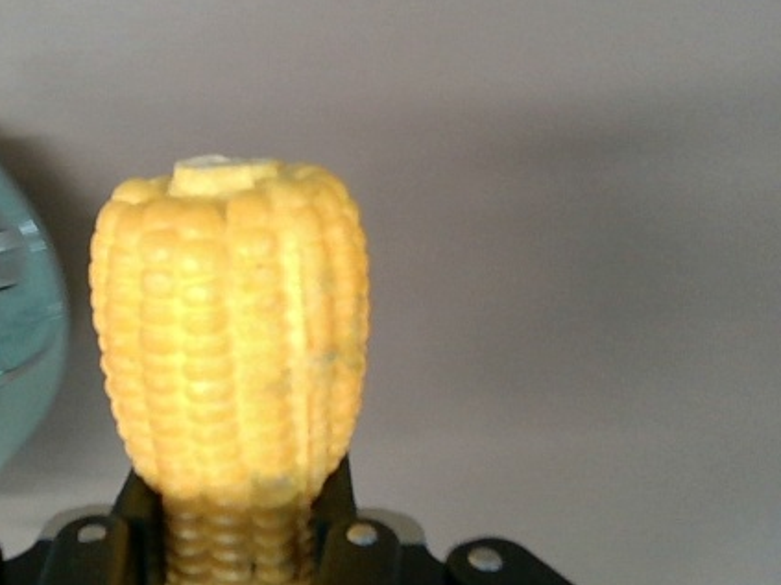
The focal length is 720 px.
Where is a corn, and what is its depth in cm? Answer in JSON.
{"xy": [228, 262], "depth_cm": 10.9}
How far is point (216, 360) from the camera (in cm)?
11.1
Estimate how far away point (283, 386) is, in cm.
11.4
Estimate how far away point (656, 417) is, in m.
0.420
